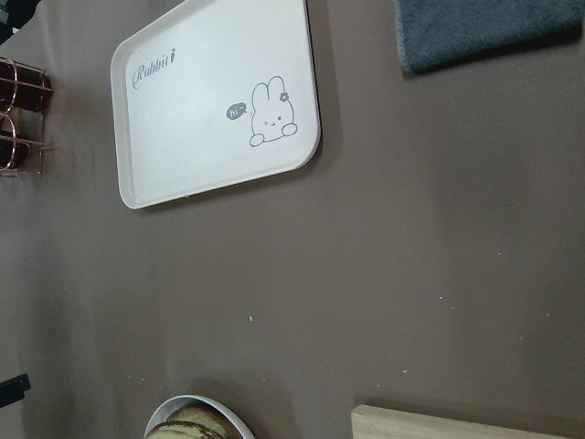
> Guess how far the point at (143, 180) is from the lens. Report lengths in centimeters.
Its depth is about 54.3 cm.
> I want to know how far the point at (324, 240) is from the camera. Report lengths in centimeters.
Somewhere near 39.0 cm.
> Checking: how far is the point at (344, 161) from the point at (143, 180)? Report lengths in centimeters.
Around 29.0 cm.
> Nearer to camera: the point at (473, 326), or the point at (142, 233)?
I'd say the point at (473, 326).
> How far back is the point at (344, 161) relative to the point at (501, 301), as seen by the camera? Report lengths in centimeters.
7.3 cm farther.
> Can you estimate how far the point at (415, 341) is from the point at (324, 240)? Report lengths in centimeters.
About 11.6 cm apart.
